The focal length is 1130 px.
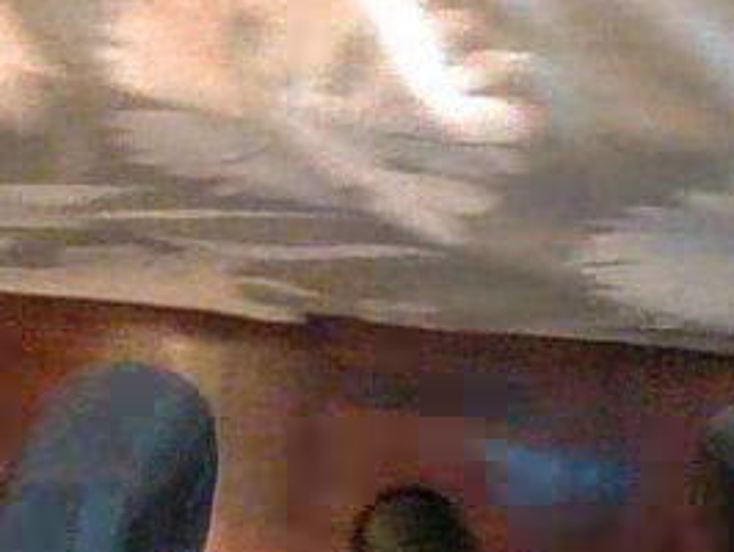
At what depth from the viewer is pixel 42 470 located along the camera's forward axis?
0.078 meters

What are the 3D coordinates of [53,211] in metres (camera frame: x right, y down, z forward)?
(-0.105, -0.021, 0.380)

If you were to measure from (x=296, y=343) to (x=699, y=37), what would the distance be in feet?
1.393

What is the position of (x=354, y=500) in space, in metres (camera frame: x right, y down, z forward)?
(-0.008, 0.132, 0.654)

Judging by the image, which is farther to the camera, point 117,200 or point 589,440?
point 589,440

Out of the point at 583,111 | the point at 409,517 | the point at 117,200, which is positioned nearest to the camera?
the point at 583,111

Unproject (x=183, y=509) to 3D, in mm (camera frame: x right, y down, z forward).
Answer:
(-15, 19, 90)

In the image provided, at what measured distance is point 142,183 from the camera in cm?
34.0

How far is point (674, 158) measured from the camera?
29.6 centimetres

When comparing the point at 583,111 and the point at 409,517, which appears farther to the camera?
the point at 409,517

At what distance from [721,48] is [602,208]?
0.225 feet

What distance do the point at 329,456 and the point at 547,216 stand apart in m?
0.358

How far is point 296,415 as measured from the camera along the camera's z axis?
0.660 metres

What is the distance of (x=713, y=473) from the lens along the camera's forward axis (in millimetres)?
100

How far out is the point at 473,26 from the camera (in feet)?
0.892

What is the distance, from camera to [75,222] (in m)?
0.388

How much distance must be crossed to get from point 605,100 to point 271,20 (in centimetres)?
8.4

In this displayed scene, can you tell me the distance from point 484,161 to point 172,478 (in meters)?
0.225

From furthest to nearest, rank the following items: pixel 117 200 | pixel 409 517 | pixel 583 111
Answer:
pixel 409 517 > pixel 117 200 > pixel 583 111

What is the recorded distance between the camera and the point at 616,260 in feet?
1.194

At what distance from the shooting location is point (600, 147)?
29.3 centimetres

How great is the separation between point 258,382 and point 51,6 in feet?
1.334
